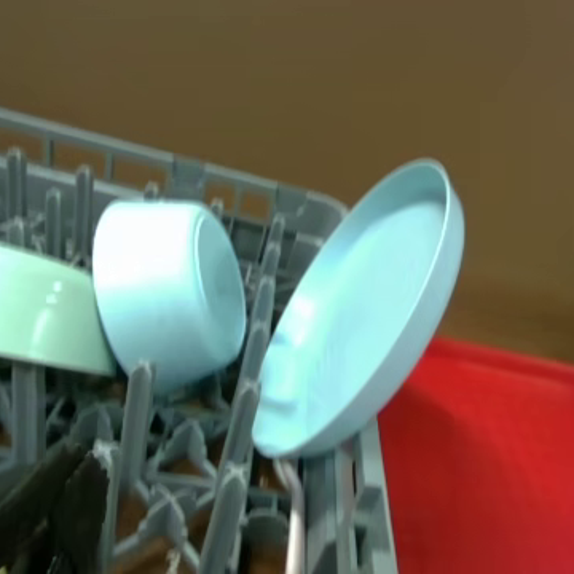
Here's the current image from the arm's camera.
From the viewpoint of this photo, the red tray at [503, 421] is 43.8cm away.
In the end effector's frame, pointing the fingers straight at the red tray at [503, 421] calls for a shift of 12.7cm right and 22.2cm down.
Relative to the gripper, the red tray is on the right.
